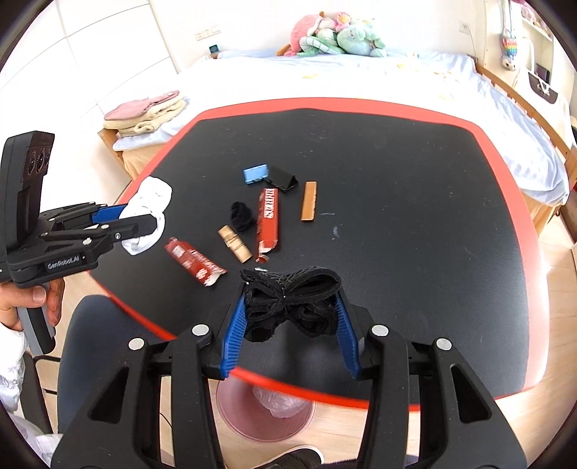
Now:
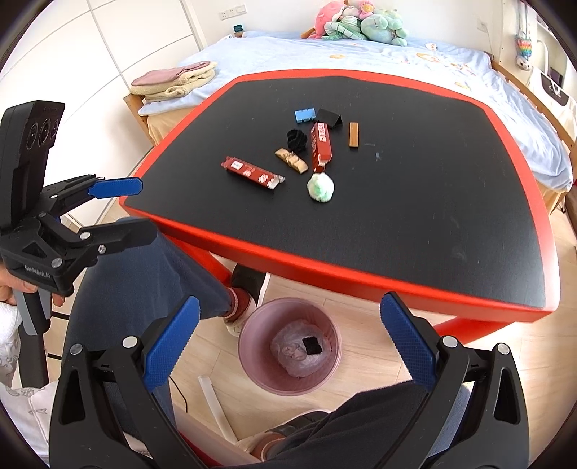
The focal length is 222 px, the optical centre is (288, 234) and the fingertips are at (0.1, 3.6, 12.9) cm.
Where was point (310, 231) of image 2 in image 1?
[248, 341]
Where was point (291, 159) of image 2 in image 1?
[233, 244]
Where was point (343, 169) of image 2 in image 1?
[292, 254]
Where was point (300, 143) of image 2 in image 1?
[243, 222]
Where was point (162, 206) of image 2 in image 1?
[117, 286]
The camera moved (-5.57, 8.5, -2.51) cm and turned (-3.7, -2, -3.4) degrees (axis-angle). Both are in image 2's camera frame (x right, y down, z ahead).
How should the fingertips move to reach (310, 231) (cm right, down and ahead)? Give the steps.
Match in image 1: (248, 341)
Lens distortion: too large to triangulate
Estimated depth ≈ 21.4 cm
Right of the camera = (x - centre x) × depth / focal length = (310 - 288) × 21.4 / 222 = 2.1 cm
Down from the camera = (y - centre y) × depth / focal length = (231 - 234) × 21.4 / 222 = -0.3 cm
From the fingertips = (right, down, depth) - fingertips = (2.1, -0.3, 21.4) - (0.1, 3.6, 12.9) = (2.0, -3.9, 8.5) cm
Between the fingers? no
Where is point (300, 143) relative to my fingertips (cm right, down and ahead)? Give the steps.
Match in image 1: (243, 222)
Lens distortion: too large to triangulate
Estimated depth ≈ 27.3 cm
Right of the camera ≈ 1.6 cm
Down from the camera ≈ -11.8 cm
From the fingertips = (right, down, depth) - fingertips = (1.6, -11.8, 27.3) - (0.1, 3.6, 12.9) = (1.5, -15.4, 14.4) cm
Between the fingers? no
